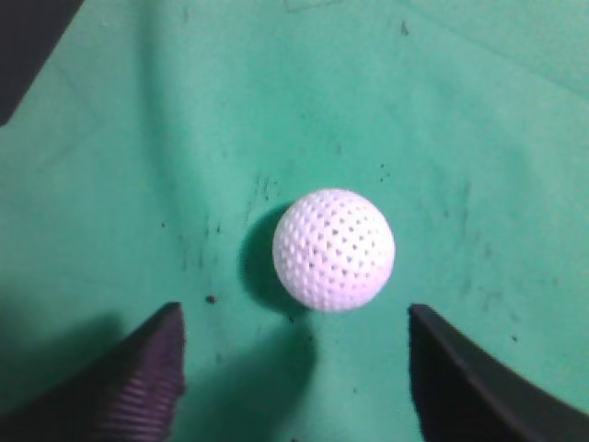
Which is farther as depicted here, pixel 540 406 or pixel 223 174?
pixel 223 174

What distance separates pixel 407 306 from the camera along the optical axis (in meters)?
0.180

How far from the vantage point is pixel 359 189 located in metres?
0.178

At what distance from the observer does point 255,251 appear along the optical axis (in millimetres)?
179

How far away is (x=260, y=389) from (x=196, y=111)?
11.4 cm

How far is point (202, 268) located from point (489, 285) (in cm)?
11.4

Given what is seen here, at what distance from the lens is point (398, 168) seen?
177mm

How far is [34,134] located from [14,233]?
0.040 m

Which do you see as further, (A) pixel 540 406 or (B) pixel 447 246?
(B) pixel 447 246

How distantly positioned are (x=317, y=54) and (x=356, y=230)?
0.242 feet

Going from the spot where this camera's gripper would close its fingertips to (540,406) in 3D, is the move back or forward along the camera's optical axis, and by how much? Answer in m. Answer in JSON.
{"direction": "back", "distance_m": 0.049}

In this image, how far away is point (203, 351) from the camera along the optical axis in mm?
183

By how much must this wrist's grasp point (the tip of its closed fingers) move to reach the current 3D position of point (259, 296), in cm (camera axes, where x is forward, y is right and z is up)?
(5.9, -1.4, -1.1)

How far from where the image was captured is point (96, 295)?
18.1 centimetres

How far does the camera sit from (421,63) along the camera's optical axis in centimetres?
17.5

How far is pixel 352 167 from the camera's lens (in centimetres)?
17.7

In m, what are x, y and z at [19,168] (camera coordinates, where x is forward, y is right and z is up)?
(0.178, -0.108, 0.014)

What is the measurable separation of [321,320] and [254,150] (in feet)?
0.239

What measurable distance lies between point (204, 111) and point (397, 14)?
0.272 feet

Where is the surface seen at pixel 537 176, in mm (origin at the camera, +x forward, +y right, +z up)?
(177, 93, 11)

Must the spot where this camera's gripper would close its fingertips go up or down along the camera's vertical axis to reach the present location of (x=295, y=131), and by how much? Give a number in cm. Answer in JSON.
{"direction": "up", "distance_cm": 5.4}

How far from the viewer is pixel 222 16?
0.572 ft

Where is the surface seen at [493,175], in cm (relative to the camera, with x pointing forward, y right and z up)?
(17.7, 7.7, 1.1)

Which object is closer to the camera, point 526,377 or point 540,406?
point 540,406

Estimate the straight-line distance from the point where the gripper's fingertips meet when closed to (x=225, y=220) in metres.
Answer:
0.066
